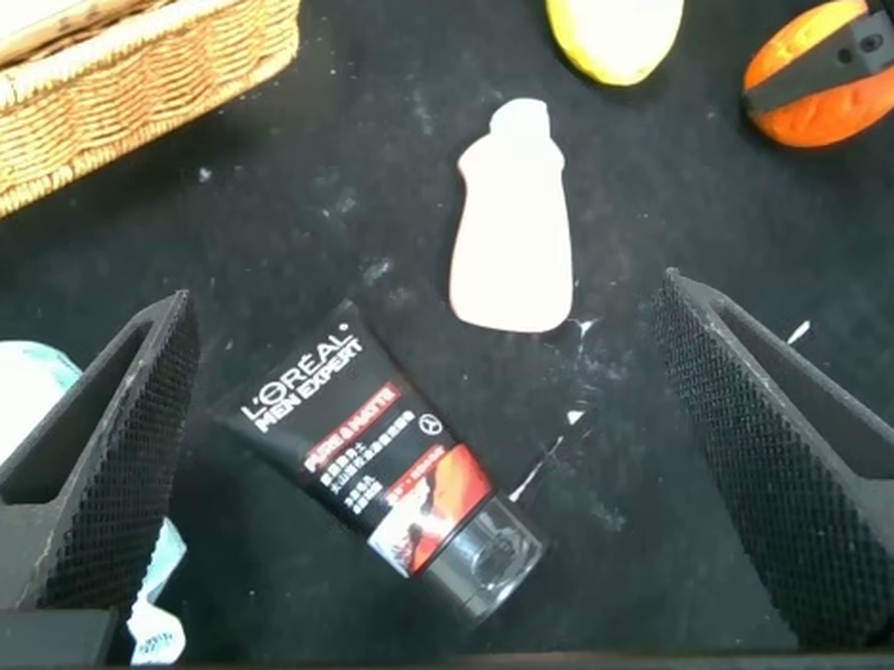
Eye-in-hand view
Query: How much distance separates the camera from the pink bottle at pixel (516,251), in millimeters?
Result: Roughly 270 mm
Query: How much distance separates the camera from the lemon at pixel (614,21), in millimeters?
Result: Roughly 311 mm
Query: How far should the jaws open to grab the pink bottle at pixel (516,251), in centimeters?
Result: Roughly 5.1 cm
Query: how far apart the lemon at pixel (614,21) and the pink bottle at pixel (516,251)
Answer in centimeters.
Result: Roughly 14.2 cm
